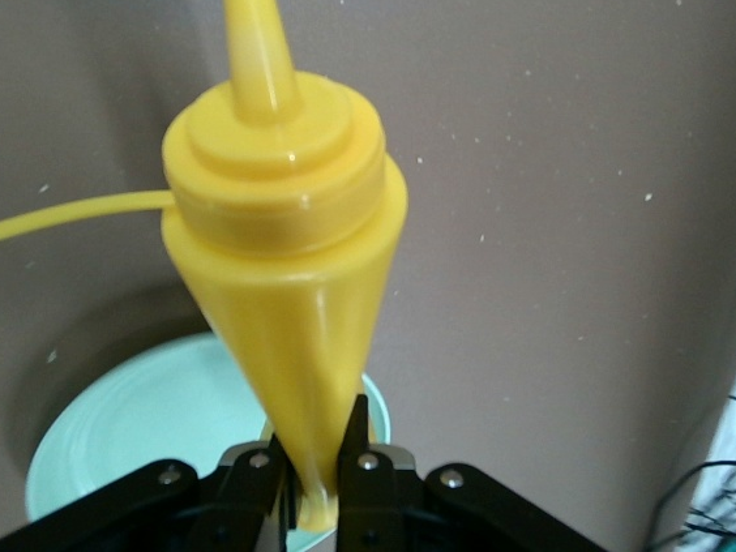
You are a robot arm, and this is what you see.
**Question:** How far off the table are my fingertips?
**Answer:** Around 12.4 centimeters

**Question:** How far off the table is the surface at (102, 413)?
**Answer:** Around 1.7 centimeters

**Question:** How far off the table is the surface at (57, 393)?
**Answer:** Around 0.0 centimeters

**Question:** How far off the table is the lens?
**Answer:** Around 24.2 centimeters

